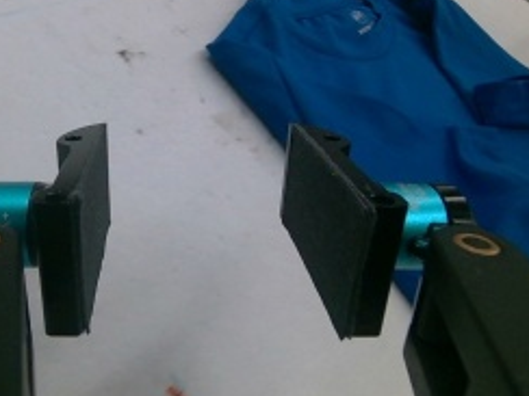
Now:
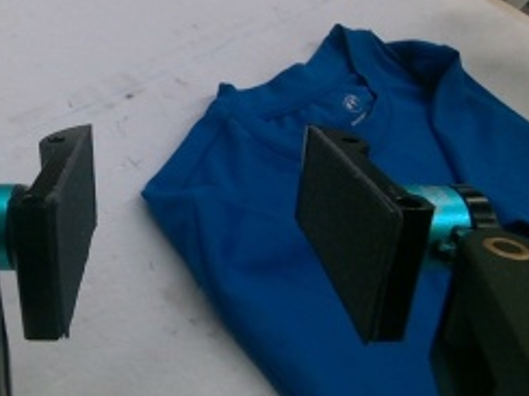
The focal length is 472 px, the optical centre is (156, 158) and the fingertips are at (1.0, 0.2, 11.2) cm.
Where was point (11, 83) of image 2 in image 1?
out of view
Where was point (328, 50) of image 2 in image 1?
out of view
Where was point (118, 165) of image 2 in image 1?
[169, 32]
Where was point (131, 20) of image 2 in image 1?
out of view
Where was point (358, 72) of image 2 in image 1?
out of view
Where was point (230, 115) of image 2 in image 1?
[268, 6]
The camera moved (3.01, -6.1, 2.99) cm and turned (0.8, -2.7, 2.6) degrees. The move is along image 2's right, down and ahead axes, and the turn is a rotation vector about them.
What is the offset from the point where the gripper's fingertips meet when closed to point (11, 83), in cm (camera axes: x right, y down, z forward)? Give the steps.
In image 1: out of view, so can't triangulate
Depth ≈ 21.1 cm
Right of the camera = (x − centre x) × depth / focal length = (11 − 156) × 21.1 / 472 = -6.5 cm
Down from the camera = (y − centre y) × depth / focal length = (83 − 158) × 21.1 / 472 = -3.4 cm
Offset = (right, down, depth) − fingertips = (-6.5, -3.4, 21.1) − (1.0, 0.2, 11.2) = (-7.5, -3.6, 9.9) cm
If I closed now, would that point be between the fingertips? no
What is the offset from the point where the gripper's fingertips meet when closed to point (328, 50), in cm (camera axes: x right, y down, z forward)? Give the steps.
In image 1: out of view, so can't triangulate
Depth ≈ 29.4 cm
Right of the camera = (x − centre x) × depth / focal length = (328 − 156) × 29.4 / 472 = 10.7 cm
Down from the camera = (y − centre y) × depth / focal length = (50 − 158) × 29.4 / 472 = -6.7 cm
Offset = (right, down, depth) − fingertips = (10.7, -6.7, 29.4) − (1.0, 0.2, 11.2) = (9.7, -6.9, 18.2) cm
If I closed now, would that point be between the fingertips? no
